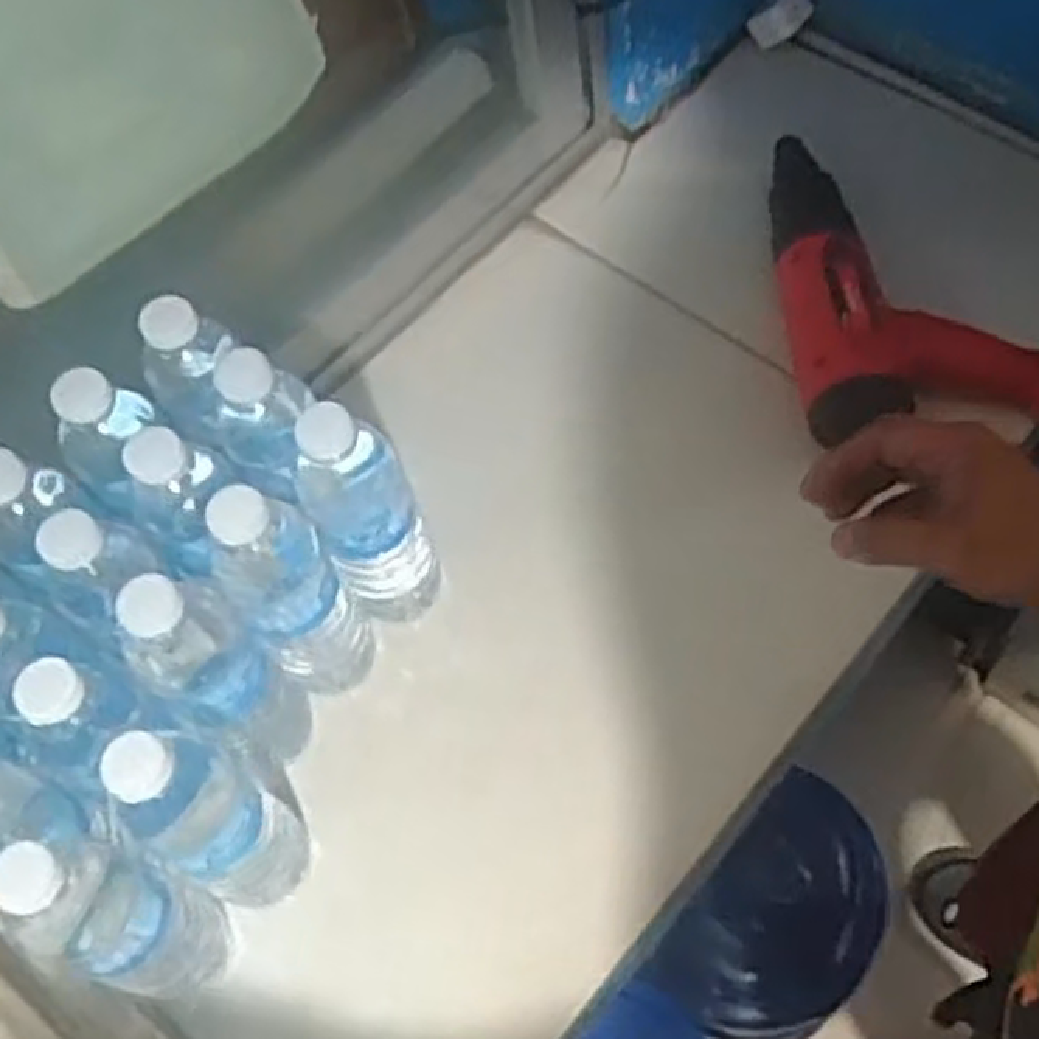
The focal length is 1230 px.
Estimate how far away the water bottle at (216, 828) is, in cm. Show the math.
Edges: (105, 745), (303, 877)
True size ~ 13.2 cm
Size in pixels = sqrt((303 - 105)**2 + (877 - 745)**2) = 238 px
Depth = focal length * true size / size in pixels = 1230 * 13.2 / 238 = 68.2 cm
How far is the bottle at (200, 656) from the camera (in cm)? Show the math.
Edges: (125, 582), (298, 754)
True size ~ 14.6 cm
Size in pixels = sqrt((298 - 125)**2 + (754 - 582)**2) = 244 px
Depth = focal length * true size / size in pixels = 1230 * 14.6 / 244 = 73.6 cm
